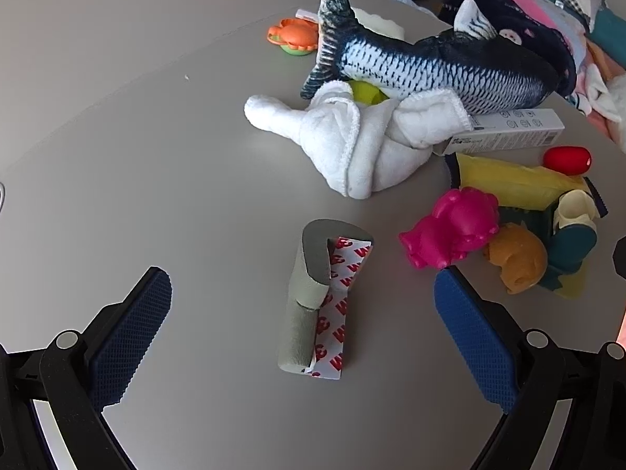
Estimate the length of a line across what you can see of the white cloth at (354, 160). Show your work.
Real span ≈ 5.8 cm
Edge pixels: (352, 197), (358, 103)
Apparent span = √((358 − 352)² + (197 − 103)²) = 94 px
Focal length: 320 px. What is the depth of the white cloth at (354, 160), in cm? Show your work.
Distance from the camera = focal length × real span / apparent span = 320 × 5.8 / 94 = 19.7 cm
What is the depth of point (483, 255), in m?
0.189
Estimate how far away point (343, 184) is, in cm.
19.2
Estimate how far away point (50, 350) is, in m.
0.055
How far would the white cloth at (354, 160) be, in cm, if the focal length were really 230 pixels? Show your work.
Distance from the camera = focal length × real span / apparent span = 230 × 5.8 / 94 = 14.2 cm
